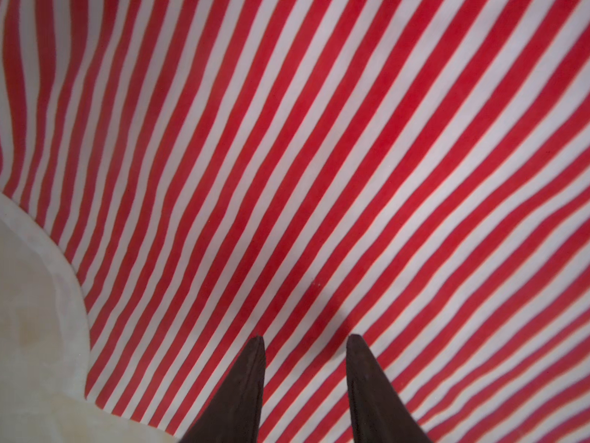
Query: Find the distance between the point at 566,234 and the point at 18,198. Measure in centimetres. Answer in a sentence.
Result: In the real scene, the point at 566,234 and the point at 18,198 are separated by 22.6 centimetres, point to point.
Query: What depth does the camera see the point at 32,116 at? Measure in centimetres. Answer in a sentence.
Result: The point at 32,116 appears at a camera distance of 10.9 centimetres.
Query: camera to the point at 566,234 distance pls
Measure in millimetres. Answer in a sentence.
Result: The range from the camera to the point at 566,234 is 76 millimetres.
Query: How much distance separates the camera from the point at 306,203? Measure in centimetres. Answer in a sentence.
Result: The z-distance from the camera to the point at 306,203 is 9.2 centimetres.
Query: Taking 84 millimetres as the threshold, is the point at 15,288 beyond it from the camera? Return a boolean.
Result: true
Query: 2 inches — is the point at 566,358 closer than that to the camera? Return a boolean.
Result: false
